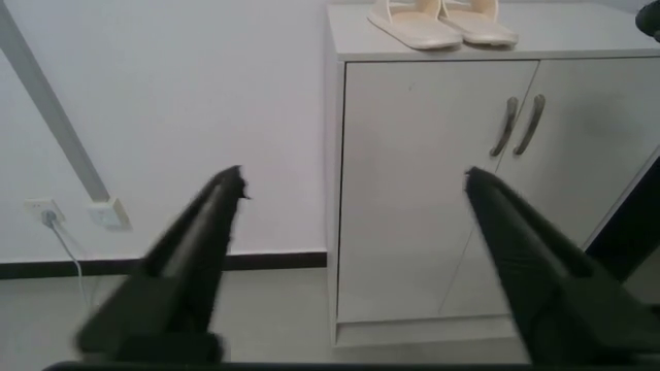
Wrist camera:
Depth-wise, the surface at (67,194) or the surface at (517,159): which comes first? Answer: surface at (517,159)
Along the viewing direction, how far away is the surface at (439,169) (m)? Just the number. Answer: 0.435
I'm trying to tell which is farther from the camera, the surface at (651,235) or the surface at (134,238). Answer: surface at (134,238)
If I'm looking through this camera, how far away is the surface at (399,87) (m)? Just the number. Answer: 0.359
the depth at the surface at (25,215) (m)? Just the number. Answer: 0.730
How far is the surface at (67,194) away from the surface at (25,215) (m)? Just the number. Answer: 0.126
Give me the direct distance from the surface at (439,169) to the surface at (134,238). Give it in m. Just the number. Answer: 0.710
